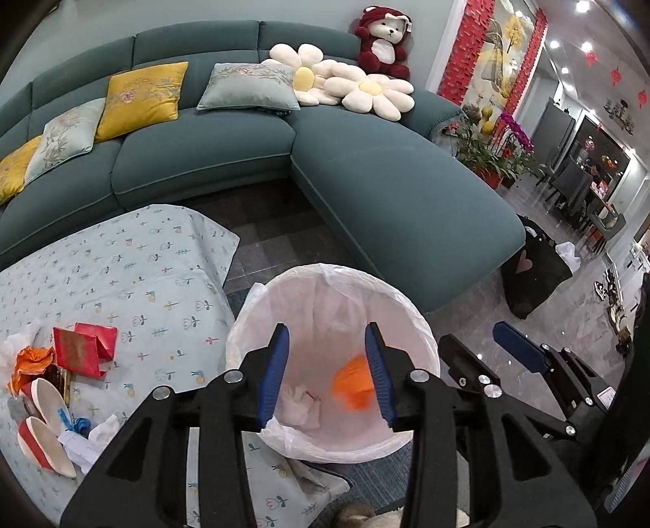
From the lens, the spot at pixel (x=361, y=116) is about 103.2 centimeters away.
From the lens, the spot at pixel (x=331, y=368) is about 44.1 centimeters away.
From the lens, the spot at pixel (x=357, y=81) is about 112.2 centimeters away.
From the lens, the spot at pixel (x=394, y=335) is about 34.3 centimeters away.
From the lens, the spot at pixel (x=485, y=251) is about 60.8 centimeters away.
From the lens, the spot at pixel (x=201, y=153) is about 71.1 centimeters away.
